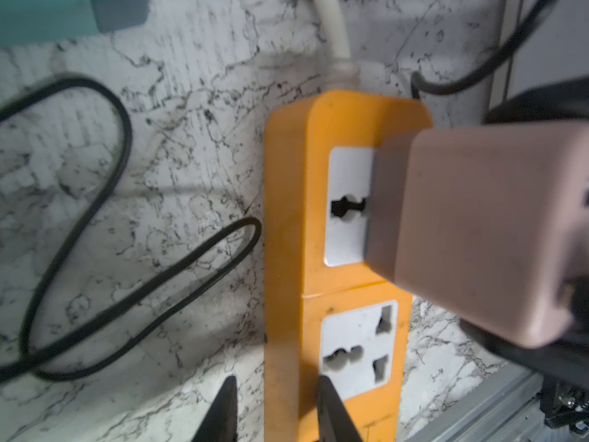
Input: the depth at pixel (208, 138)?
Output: Approximately 3.6 inches.
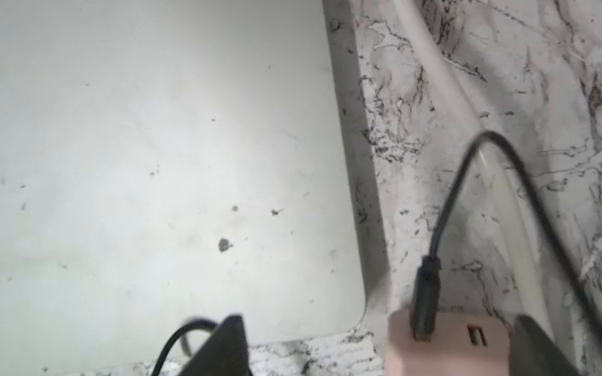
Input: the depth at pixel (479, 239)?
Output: Approximately 6.3 inches.
